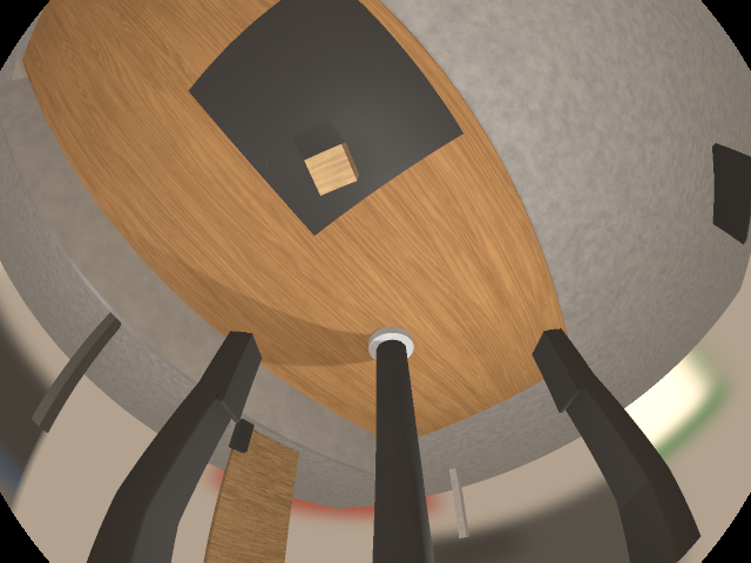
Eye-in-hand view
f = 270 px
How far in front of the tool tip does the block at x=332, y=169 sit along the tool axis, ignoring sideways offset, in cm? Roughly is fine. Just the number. 27
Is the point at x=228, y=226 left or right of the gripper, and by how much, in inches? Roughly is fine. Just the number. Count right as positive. -10
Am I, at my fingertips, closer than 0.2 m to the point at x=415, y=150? no
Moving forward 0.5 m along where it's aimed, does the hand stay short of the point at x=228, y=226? no
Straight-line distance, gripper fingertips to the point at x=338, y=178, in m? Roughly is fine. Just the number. 0.27
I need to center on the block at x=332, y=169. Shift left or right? left
